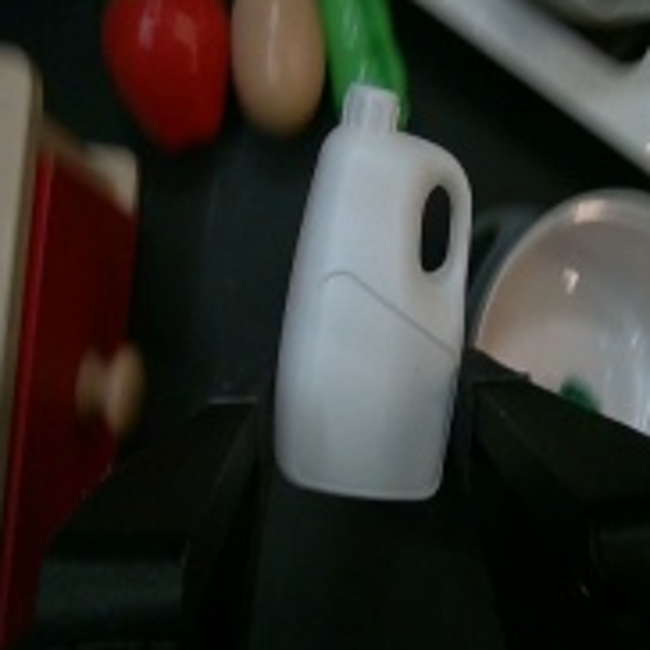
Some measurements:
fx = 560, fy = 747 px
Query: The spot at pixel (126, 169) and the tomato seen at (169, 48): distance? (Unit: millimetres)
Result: 49
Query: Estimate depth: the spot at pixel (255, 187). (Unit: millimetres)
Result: 248
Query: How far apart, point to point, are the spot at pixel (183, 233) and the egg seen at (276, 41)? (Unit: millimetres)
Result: 75
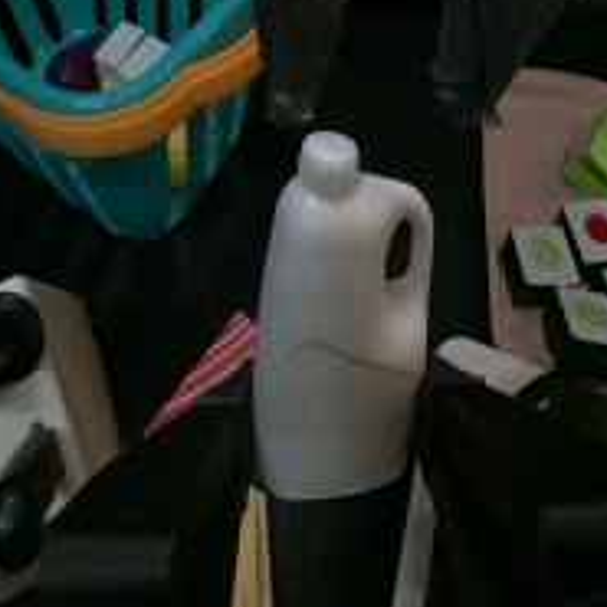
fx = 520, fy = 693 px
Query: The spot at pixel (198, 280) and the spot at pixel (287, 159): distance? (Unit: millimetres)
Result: 88
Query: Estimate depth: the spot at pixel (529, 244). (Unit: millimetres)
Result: 297
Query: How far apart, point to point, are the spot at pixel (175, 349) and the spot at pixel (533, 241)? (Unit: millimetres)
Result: 209
